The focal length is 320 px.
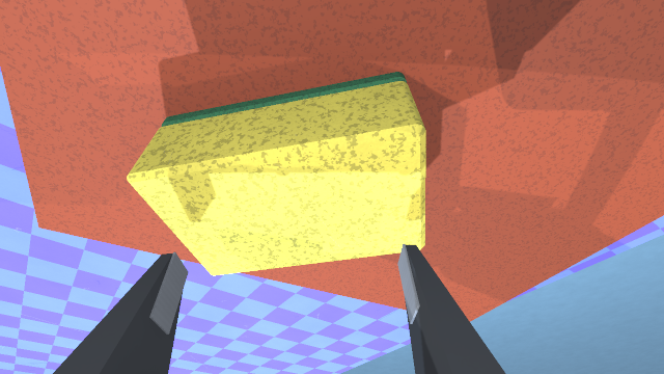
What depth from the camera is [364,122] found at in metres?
0.09

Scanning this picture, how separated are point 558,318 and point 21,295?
6.991 ft

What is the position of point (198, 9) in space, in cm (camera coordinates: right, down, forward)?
(-4.1, -5.4, 9.8)

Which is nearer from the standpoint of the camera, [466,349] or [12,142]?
[466,349]

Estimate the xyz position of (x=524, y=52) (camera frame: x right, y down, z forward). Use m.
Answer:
(0.065, -0.046, 0.108)

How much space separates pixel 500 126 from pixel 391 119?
6.4cm

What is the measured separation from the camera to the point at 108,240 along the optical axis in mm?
177

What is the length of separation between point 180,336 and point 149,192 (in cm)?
22.4

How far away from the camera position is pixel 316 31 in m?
0.10

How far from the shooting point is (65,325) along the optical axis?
10.03 inches

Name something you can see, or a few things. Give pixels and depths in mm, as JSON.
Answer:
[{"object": "sponge", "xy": [292, 177], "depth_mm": 98}]

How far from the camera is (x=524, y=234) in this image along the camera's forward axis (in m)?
0.18

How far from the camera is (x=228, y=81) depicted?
4.48 inches

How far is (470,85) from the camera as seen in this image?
0.381ft

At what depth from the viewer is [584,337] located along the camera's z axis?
6.135 ft

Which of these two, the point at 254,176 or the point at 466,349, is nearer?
the point at 466,349

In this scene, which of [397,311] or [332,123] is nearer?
[332,123]

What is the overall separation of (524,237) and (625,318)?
7.236ft
